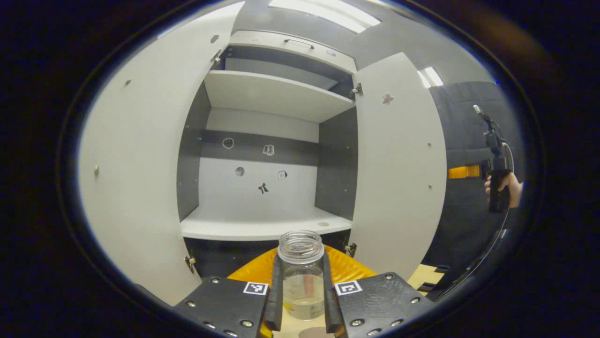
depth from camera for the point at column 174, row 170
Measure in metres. approx. 0.214 metres
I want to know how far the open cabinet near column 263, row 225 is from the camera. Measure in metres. approx. 0.405 metres
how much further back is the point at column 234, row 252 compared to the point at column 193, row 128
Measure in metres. approx. 0.148 metres
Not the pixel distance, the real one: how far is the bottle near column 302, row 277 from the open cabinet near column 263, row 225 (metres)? approx. 0.353 metres
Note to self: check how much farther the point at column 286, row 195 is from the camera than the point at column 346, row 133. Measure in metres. approx. 0.117 metres
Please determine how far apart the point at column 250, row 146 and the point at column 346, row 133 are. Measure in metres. approx. 0.383 metres
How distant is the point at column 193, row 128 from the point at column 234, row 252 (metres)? approx. 0.547 metres
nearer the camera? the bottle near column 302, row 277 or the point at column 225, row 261 the bottle near column 302, row 277
